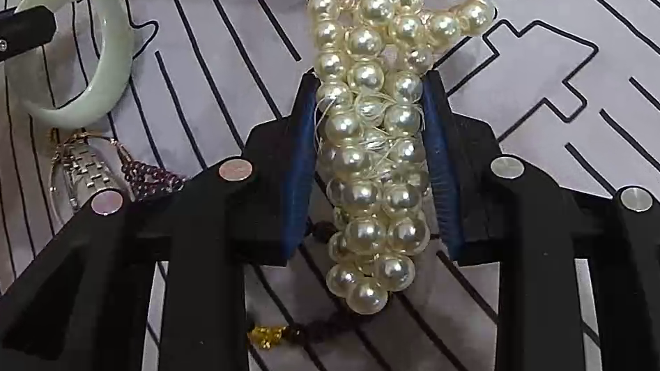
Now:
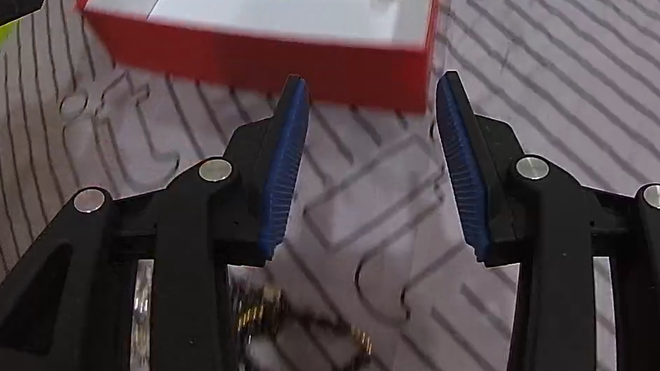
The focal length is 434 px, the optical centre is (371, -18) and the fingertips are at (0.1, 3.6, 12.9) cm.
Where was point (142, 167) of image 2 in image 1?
[118, 36]
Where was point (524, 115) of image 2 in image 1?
out of view
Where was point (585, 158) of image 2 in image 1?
out of view
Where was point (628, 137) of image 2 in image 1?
out of view
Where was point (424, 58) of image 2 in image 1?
out of view
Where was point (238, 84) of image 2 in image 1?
out of view
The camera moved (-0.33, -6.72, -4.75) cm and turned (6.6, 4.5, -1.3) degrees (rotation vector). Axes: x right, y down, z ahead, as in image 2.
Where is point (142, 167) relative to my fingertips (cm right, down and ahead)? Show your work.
Match in image 1: (118, 36)
Lens distortion: too large to triangulate
Depth by eye: about 22.5 cm
Right of the camera: about -14.3 cm
Down from the camera: about 11.5 cm
From the fingertips = (right, down, depth) - fingertips = (-14.3, 11.5, 22.5) - (0.1, 3.6, 12.9) = (-14.4, 7.9, 9.6) cm
Between the fingers? no
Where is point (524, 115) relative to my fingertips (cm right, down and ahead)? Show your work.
Match in image 1: out of view, so can't triangulate
Depth by eye: about 23.2 cm
Right of the camera: about 8.9 cm
Down from the camera: about 7.7 cm
From the fingertips = (right, down, depth) - fingertips = (8.9, 7.7, 23.2) - (0.1, 3.6, 12.9) = (8.8, 4.1, 10.3) cm
Between the fingers? no
